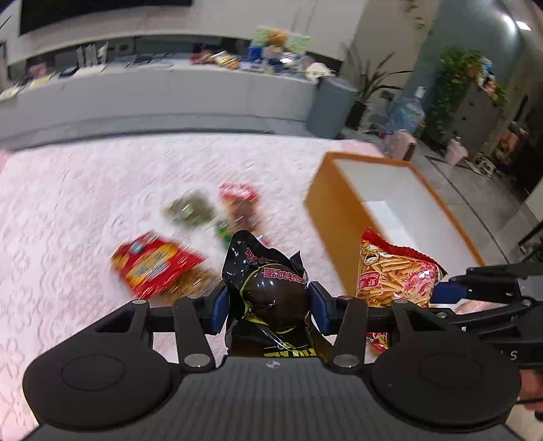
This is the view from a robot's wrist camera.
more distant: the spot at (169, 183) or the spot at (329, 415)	spot at (169, 183)
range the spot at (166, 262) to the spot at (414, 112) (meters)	2.36
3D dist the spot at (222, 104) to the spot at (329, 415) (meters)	1.61
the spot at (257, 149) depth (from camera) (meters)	0.54
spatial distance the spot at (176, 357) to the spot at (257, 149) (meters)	0.44
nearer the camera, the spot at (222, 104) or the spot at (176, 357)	spot at (176, 357)
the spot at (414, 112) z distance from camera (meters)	1.84
